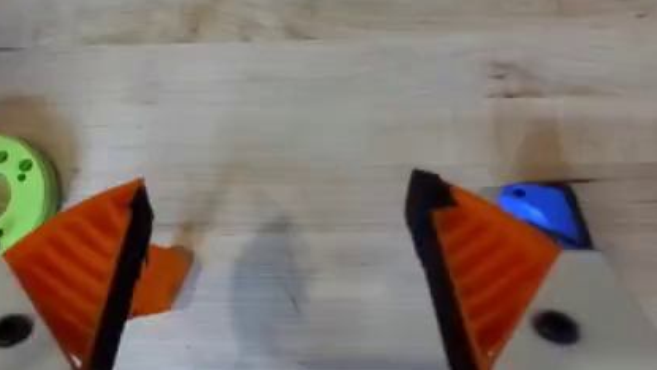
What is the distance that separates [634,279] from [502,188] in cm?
10.0

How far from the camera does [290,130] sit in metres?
0.42

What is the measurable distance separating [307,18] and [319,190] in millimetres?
134

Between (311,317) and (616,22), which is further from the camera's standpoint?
(616,22)

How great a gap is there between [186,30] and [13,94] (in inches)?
5.51

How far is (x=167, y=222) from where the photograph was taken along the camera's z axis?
1.313ft

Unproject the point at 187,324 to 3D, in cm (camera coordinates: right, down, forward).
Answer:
(-9.6, 9.5, 38.5)

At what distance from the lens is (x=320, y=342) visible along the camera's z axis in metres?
0.39

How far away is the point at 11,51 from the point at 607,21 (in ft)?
1.47

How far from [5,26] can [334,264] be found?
31.5 cm

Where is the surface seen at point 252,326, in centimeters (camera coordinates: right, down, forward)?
(-5.1, 9.5, 38.6)

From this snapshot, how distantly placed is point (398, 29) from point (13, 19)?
0.980 ft

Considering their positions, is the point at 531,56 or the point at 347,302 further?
the point at 531,56

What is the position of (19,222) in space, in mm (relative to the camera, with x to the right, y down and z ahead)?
(-211, 26, 376)

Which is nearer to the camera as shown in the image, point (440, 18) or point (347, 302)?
point (347, 302)

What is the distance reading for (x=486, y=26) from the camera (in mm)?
442

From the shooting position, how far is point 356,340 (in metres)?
0.39

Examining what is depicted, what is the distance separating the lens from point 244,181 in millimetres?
409

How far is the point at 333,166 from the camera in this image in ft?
1.36

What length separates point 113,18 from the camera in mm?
434

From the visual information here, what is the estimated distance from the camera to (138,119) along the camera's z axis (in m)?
0.42
